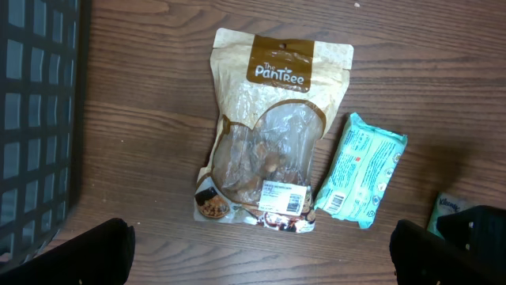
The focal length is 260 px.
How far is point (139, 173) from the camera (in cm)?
31.7
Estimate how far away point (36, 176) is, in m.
0.22
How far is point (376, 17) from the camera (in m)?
0.30
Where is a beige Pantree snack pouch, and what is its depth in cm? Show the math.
Location: (281, 77)
Edges: (260, 224), (283, 39)
Size in pixels = √((283 − 260)² + (224 − 39)²) = 186 px
Physical size ≈ 21.6 cm
Distance from the camera = focal length × physical size ÷ size in pixels = 260 × 21.6 ÷ 186 = 30.2 cm
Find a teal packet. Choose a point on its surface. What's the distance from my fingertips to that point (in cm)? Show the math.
Where the fingertips would meet: at (251, 234), depth ≈ 9.5 cm
Teal packet: at (371, 146), depth ≈ 29.2 cm
Ahead = object depth − fingertip depth = 29.2 − 9.5 = 19.7 cm
Right of the fingertips ≈ 13.5 cm
Down from the fingertips ≈ -2.9 cm
Distance = √(ahead² + right² + down²) = √(19.7² + 13.5² + (-2.9)²) = 24.1 cm
